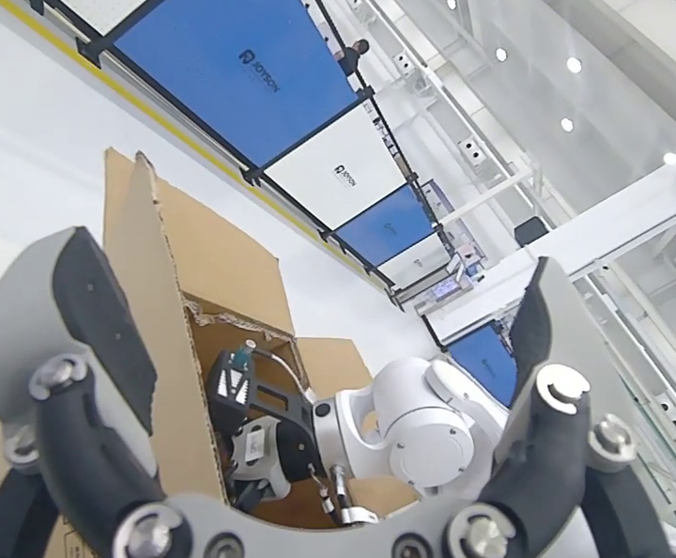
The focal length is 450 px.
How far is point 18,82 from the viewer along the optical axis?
1.565m

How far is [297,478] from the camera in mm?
421

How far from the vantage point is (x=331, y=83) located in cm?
299.3

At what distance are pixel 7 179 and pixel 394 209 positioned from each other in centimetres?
396.5

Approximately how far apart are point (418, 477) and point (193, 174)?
2.570m

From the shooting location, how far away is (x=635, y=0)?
680.0cm

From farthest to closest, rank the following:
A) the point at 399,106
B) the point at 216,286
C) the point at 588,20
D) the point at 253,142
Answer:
the point at 399,106 > the point at 588,20 > the point at 253,142 > the point at 216,286

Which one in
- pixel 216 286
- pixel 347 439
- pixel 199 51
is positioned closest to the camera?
pixel 347 439

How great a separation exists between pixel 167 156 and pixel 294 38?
3.409ft

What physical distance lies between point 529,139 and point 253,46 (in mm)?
7863

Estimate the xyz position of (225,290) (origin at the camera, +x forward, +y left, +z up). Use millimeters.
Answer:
(485, 121, -13)

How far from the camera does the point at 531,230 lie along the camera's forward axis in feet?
25.192

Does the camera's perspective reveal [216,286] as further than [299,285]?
No

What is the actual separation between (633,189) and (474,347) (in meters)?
3.492

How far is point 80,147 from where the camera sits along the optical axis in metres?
1.738

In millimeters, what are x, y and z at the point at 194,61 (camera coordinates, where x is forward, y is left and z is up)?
(2433, 820, 1248)

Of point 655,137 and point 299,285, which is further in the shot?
point 655,137

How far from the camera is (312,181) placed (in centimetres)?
387.2

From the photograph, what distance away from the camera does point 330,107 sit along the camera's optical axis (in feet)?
10.415

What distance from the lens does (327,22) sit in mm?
2623

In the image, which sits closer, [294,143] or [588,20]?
[294,143]

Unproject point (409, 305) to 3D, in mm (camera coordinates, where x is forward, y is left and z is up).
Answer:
(7540, -1190, -434)

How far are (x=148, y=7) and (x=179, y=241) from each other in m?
2.248
